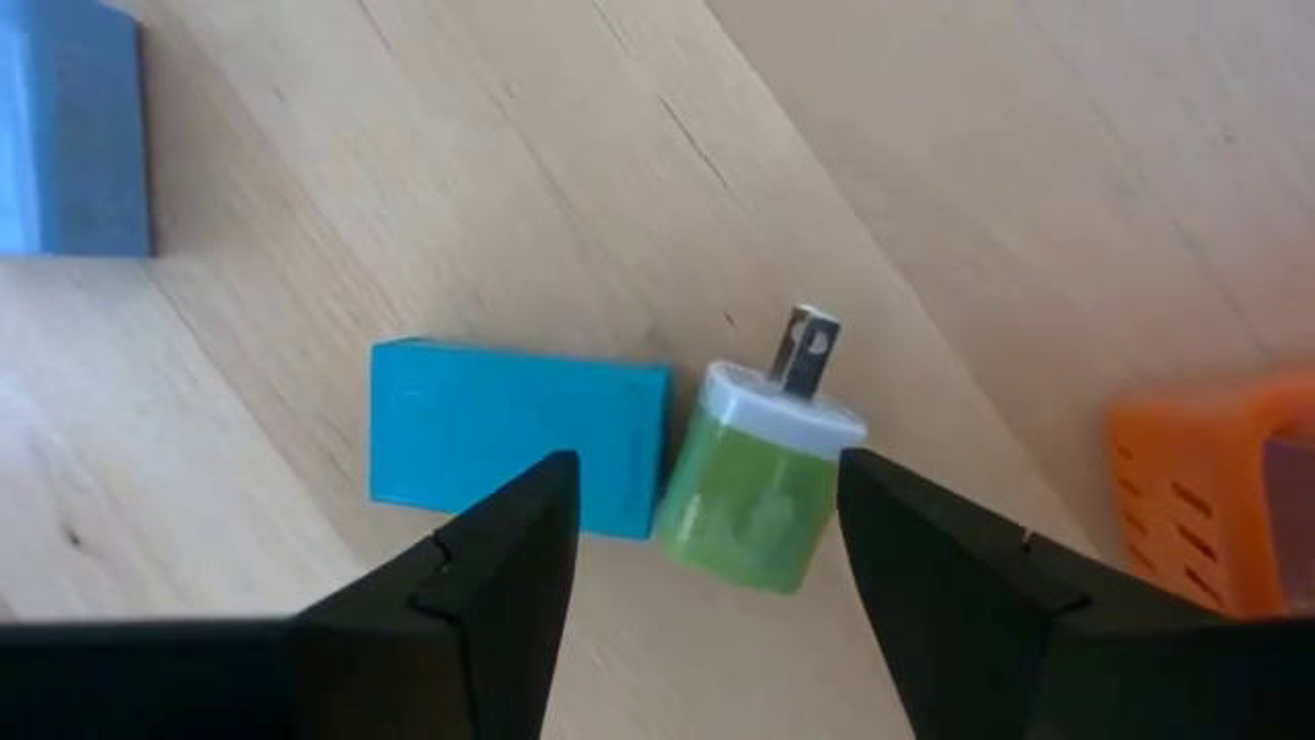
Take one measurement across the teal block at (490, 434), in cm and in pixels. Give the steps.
Physical span ~ 6.2 cm
Endpoints: (369, 422), (662, 452)
Span in pixels = sqrt((662 - 369)**2 + (452 - 422)**2) = 295 px
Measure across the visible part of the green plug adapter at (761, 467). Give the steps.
Physical span ~ 5.6 cm
Endpoints: (719, 577), (821, 312)
Span in pixels = sqrt((821 - 719)**2 + (577 - 312)**2) = 284 px
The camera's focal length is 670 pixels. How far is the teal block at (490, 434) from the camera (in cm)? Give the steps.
Distance from the camera = focal length * physical span / span in pixels = 670 * 6.2 / 295 = 14.1 cm
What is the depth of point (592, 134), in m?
0.141
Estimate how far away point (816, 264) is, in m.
0.137
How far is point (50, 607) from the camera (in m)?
0.179
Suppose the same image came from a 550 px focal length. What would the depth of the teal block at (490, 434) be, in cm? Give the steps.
Distance from the camera = focal length * physical span / span in pixels = 550 * 6.2 / 295 = 11.6 cm
